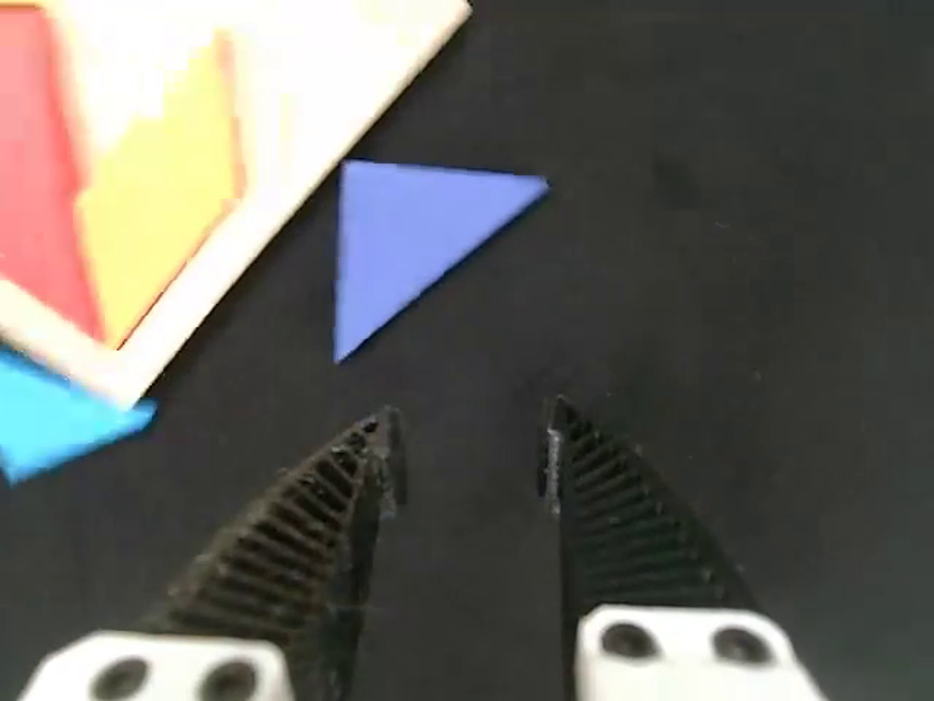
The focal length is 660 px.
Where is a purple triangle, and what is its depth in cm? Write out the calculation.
Pixel: (416, 241)
Endpoints: (350, 160), (443, 274)
Apparent size = √((443 − 350)² + (274 − 160)²) = 147 px
True size ≈ 3.7 cm
Distance = focal length × true size ÷ apparent size = 660 × 3.7 ÷ 147 = 16.6 cm
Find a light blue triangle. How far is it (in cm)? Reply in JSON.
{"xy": [59, 416], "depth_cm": 16.9}
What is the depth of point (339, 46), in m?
0.153
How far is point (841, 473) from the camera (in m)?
0.226
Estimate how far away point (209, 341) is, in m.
0.170
